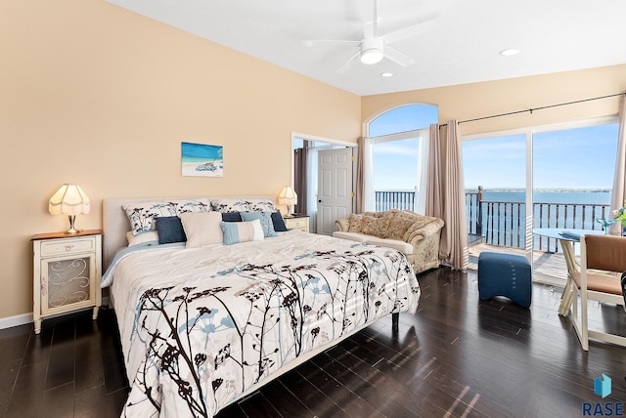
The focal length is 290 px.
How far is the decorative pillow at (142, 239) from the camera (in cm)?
283.8
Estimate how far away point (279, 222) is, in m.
3.671
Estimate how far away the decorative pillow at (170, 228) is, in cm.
288.3
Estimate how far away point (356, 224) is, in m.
5.098
